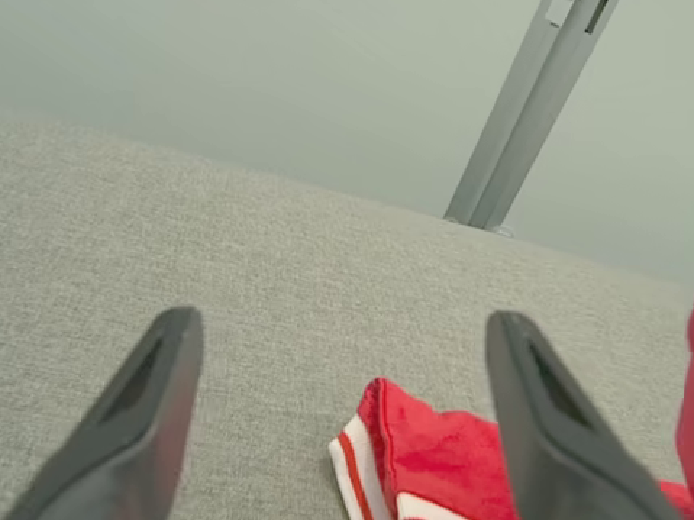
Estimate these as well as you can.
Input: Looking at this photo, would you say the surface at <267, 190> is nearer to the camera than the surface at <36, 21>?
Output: Yes
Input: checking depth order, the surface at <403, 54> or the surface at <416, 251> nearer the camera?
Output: The surface at <416, 251>
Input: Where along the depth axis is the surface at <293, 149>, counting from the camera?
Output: ~75.2 centimeters
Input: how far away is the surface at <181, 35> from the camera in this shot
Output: ~68.3 centimeters
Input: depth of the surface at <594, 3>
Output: ~70.9 centimeters
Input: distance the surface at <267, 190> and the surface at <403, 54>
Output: ~34.2 centimeters
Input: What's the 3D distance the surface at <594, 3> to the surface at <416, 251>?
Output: ~43.4 centimeters
